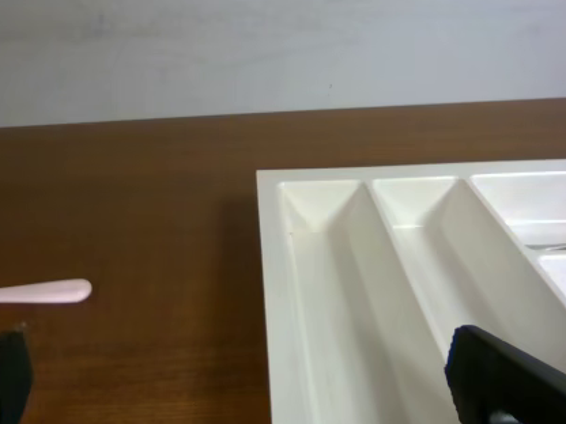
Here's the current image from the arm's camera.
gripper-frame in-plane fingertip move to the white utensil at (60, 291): left: 14.1 cm / down: 14.4 cm
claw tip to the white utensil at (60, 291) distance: 28.5 cm
